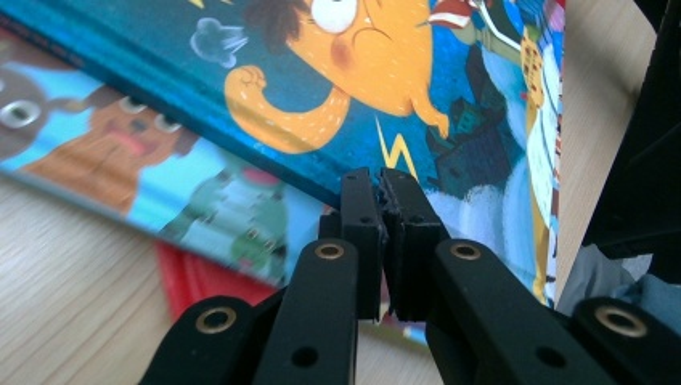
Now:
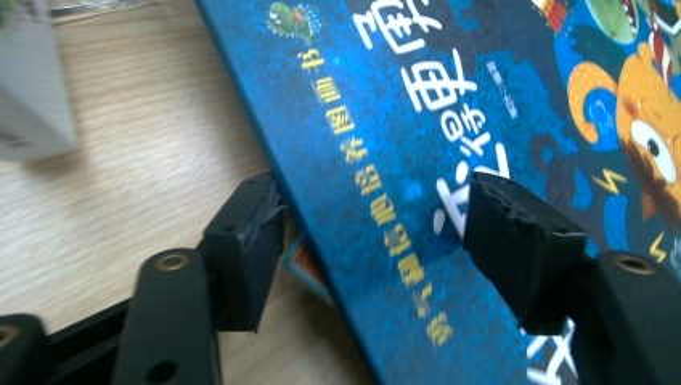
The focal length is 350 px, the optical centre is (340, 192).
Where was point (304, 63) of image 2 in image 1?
out of view
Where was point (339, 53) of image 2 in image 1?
out of view
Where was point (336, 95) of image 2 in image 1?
out of view
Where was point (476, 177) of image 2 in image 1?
on the gripper
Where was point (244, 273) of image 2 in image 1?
on the gripper
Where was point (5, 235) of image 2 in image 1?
out of view
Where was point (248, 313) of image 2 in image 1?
on the gripper
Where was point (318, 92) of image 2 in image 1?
out of view
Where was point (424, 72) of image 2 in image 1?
out of view
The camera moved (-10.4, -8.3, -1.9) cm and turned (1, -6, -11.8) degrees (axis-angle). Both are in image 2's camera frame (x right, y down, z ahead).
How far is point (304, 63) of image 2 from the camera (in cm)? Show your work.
Same point in image 1: out of view, so can't triangulate
Estimated depth ≈ 8.8 cm
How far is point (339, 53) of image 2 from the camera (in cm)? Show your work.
Same point in image 1: out of view, so can't triangulate
Estimated depth ≈ 9.2 cm
